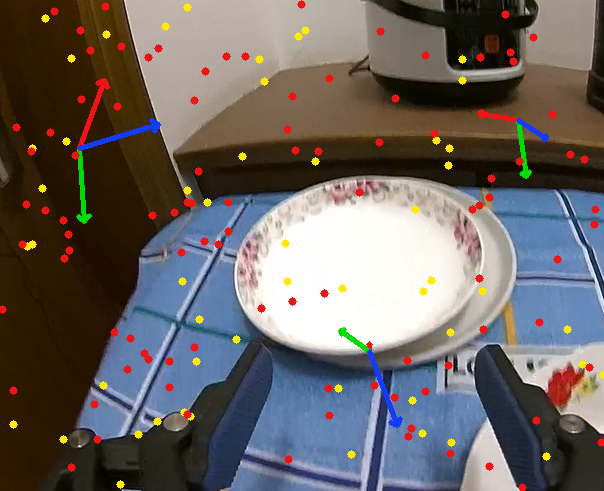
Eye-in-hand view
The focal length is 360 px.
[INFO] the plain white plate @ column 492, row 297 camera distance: 22 centimetres
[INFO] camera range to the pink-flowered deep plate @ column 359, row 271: 27 centimetres
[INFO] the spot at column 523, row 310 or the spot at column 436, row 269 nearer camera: the spot at column 523, row 310
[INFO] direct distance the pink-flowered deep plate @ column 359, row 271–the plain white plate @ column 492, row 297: 10 centimetres
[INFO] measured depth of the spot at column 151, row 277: 33 centimetres
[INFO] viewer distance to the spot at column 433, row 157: 35 centimetres
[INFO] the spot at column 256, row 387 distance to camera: 10 centimetres
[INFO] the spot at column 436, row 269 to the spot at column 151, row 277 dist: 26 centimetres
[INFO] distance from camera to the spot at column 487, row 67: 33 centimetres
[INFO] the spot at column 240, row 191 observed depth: 46 centimetres
